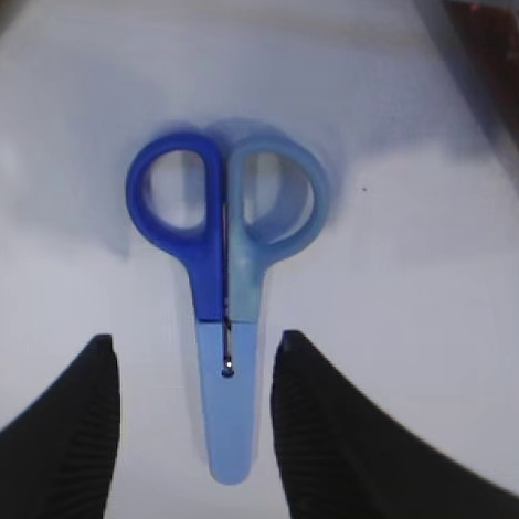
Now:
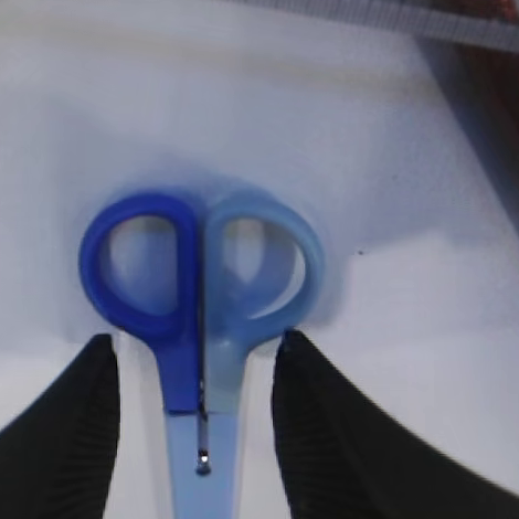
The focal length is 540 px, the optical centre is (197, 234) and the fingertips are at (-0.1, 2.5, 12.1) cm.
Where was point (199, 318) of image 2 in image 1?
[224, 240]
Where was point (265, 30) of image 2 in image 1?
out of view
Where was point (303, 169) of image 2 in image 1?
[314, 111]
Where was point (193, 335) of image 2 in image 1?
[219, 255]
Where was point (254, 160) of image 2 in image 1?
[272, 103]
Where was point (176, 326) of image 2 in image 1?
[205, 245]
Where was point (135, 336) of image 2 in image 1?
[170, 254]
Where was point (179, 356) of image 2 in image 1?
[207, 271]
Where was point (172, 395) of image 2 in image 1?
[202, 305]
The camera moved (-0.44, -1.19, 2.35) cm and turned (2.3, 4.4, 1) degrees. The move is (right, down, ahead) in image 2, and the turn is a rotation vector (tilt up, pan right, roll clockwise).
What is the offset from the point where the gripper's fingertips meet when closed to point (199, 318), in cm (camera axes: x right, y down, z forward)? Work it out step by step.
In image 1: (224, 240)
Lens distortion: small
Corrected for the turn = (224, 240) rotated by (-2.3, -4.4, -1) degrees = (183, 262)
Shift in y = 262 - 318 = -56 px
Pixels from centre = 262 - 234 = 28 px
Depth = (focal length · move down - pixels from centre · move ahead) / shift = (540 · (-1.19) - 28 · 2.35) / (-56) = (-642.6 - 65.8) / (-56) = -708.4 / (-56) = 12.7 cm
Right of the camera = (x - centre x) · depth / focal length = (199 - 197) · 12.7 / 540 = 0.0 cm
Down from the camera = (y - centre y) · depth / focal length = (318 - 234) · 12.7 / 540 = 2.0 cm
Offset = (right, down, depth) - fingertips = (0.0, 2.0, 12.7) - (-0.1, 2.5, 12.1) = (0.1, -0.5, 0.6) cm
Between the fingers? maybe
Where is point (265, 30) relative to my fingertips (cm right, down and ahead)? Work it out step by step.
In image 1: out of view, so can't triangulate
Depth by eye ≈ 10.4 cm
Right of the camera = (x - centre x) · depth / focal length = (265 - 197) · 10.4 / 540 = 1.3 cm
Down from the camera = (y - centre y) · depth / focal length = (30 - 234) · 10.4 / 540 = -3.9 cm
Offset = (right, down, depth) - fingertips = (1.3, -3.9, 10.4) - (-0.1, 2.5, 12.1) = (1.4, -6.4, -1.7) cm
Between the fingers? no
